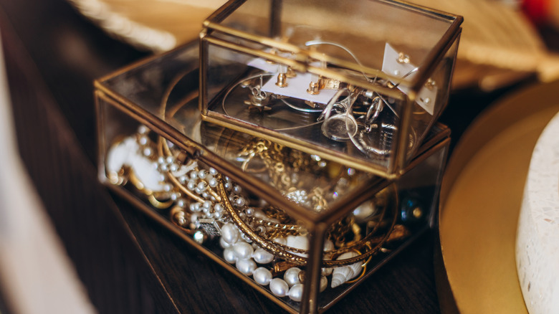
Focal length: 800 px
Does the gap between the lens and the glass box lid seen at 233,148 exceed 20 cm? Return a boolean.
true

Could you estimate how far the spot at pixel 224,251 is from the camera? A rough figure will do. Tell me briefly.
Depth: 42 cm.

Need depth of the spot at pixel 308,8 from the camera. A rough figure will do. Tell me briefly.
46 cm or so.

